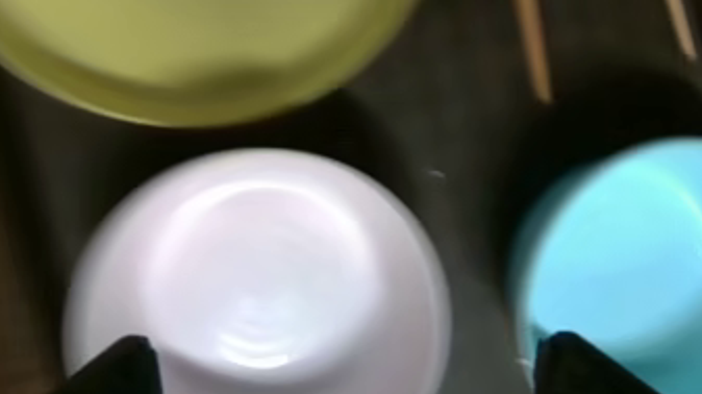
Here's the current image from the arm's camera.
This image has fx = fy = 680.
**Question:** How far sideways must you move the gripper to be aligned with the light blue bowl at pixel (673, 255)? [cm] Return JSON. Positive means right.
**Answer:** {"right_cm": 13.8}

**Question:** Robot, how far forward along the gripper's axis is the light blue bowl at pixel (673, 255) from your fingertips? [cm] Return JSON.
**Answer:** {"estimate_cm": 15.8}

